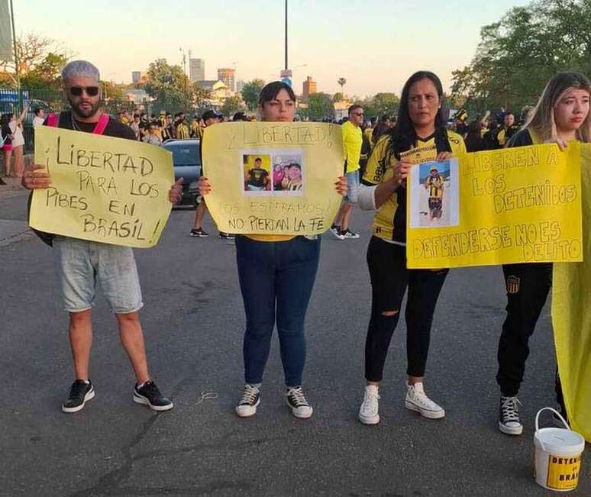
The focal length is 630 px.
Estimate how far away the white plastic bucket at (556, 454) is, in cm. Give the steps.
Edges: (554, 408), (548, 489)
True size ≈ 37.9 cm
Apparent size = √((554 - 548)² + (489 - 408)²) = 81 px
Depth = focal length × true size / apparent size = 630 × 37.9 / 81 = 294.8 cm
